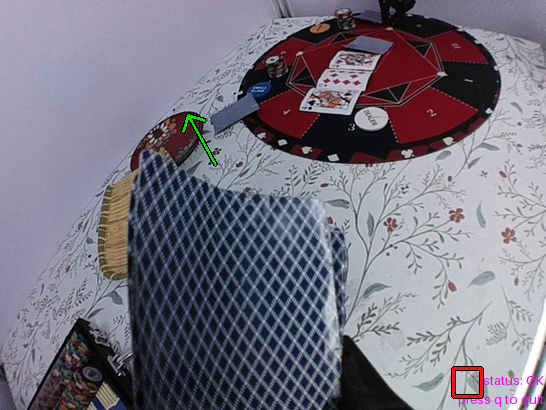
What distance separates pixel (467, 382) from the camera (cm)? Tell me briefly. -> About 17.4 centimeters from the camera.
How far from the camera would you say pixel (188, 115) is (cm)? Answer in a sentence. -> It's about 51.2 centimeters away.
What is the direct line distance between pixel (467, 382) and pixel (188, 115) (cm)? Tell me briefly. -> Roughly 56.0 centimeters in a straight line.
